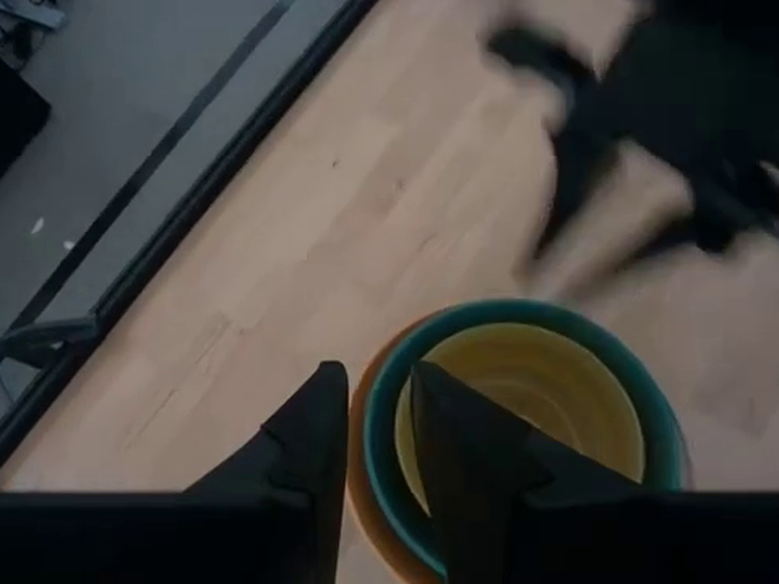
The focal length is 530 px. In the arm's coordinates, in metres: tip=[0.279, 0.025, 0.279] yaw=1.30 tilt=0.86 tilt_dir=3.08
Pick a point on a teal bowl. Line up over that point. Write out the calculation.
Teal bowl: pixel (533, 313)
Spot straight below the gripper: (453, 516)
Error right in the image ~ 0.058 m
Error up in the image ~ 0.096 m
Image right, in the arm's axes = (cos(yaw), sin(yaw)) = (cos(1.30), sin(1.30)) = (0.267, 0.964)
Image up, in the arm's axes = (-sin(yaw), cos(yaw)) = (-0.964, 0.267)
Move = error right * image right + error up * image up = 0.058 * (0.267, 0.964) + 0.096 * (-0.964, 0.267) = (-0.077, 0.082) m
Target = tip + move = (0.279, 0.025) + (-0.077, 0.082) = (0.202, 0.107) m
Length of the move = sqrt((-0.077)**2 + 0.082**2) = 0.112 m
Lined up before the move (within 0.02 m)? 0.112 >= 0.02, so no
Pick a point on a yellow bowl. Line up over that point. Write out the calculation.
Yellow bowl: pixel (518, 362)
Spot straight below the gripper: (453, 516)
Error right in the image ~ 0.049 m
Error up in the image ~ 0.077 m
Image right, in the arm's axes = (cos(yaw), sin(yaw)) = (cos(1.30), sin(1.30)) = (0.267, 0.964)
Image up, in the arm's axes = (-sin(yaw), cos(yaw)) = (-0.964, 0.267)
Move = error right * image right + error up * image up = 0.049 * (0.267, 0.964) + 0.077 * (-0.964, 0.267) = (-0.061, 0.068) m
Target = tip + move = (0.279, 0.025) + (-0.061, 0.068) = (0.218, 0.093) m
Length of the move = sqrt((-0.061)**2 + 0.068**2) = 0.091 m
Lined up before the move (within 0.02 m)? 0.091 >= 0.02, so no
